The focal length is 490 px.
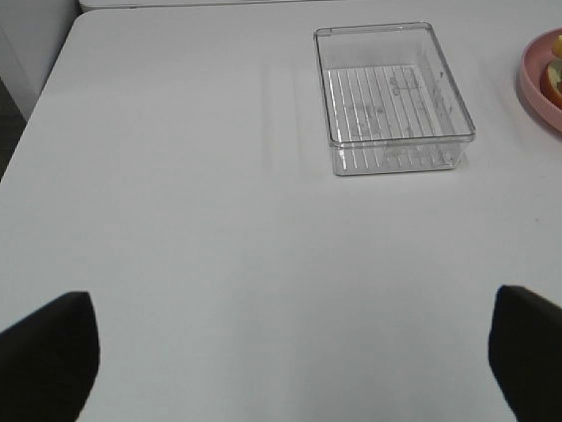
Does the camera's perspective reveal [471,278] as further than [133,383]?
Yes

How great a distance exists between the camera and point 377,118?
0.523m

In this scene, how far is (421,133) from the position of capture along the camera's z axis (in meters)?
0.507

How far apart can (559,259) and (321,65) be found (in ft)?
0.977

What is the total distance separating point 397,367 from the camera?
14.08 inches

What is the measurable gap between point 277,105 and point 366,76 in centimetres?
11.6

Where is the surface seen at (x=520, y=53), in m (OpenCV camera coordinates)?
(0.291, -0.191, 0.587)

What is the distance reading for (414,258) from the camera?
16.29 inches

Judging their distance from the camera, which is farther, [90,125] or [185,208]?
[90,125]

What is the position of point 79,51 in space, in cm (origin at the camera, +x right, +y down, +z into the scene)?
(-25.1, -19.9, 61.7)

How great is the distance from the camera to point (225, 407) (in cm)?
34.6

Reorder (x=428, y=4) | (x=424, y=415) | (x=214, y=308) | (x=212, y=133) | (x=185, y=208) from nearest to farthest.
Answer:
(x=424, y=415), (x=214, y=308), (x=185, y=208), (x=212, y=133), (x=428, y=4)

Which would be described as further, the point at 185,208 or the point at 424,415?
the point at 185,208

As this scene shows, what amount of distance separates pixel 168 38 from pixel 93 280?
352 mm

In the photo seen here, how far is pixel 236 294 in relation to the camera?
0.399 m

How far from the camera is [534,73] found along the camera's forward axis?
1.791 feet

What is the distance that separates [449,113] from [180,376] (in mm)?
350

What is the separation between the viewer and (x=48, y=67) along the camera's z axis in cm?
58.1

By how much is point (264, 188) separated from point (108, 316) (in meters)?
0.174

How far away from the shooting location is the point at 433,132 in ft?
1.662

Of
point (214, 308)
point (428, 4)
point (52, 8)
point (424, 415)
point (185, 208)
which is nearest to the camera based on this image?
point (424, 415)

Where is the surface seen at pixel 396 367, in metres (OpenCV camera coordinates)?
(0.083, 0.113, 0.358)

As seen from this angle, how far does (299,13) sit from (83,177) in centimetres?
36.4
